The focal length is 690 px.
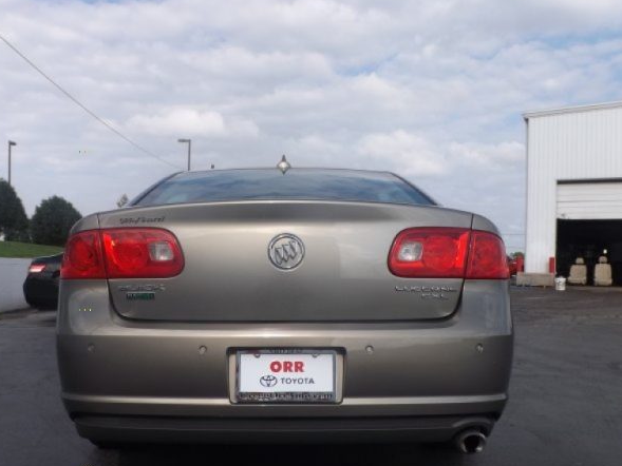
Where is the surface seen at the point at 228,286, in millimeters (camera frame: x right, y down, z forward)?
(-309, 200, 2592)

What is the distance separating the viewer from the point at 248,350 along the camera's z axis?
255cm

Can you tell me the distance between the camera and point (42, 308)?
33.9ft

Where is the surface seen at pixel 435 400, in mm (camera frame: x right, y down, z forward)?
(462, 622, 2576)

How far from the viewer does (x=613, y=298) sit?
20.4 meters

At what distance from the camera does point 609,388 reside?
5538 millimetres

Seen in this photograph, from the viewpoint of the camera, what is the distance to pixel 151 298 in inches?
103

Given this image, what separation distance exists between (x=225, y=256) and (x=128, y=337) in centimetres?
47

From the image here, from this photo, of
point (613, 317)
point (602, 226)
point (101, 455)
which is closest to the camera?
point (101, 455)

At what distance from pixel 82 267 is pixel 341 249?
3.35 feet

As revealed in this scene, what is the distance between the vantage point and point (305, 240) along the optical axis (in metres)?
2.64

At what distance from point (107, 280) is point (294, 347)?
77 cm

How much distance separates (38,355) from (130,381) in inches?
193

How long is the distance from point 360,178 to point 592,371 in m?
3.73

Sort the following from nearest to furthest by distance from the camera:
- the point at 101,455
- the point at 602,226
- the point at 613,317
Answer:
the point at 101,455 < the point at 613,317 < the point at 602,226

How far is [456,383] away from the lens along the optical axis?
259 centimetres

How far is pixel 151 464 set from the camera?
10.9 feet

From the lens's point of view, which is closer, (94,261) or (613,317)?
(94,261)

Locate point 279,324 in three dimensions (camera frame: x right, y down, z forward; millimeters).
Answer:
(-119, 341, 2579)

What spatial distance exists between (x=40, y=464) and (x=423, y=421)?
76.5 inches

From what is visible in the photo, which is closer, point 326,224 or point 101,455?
point 326,224

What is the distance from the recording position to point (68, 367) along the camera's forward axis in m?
2.62

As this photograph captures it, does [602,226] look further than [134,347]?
Yes
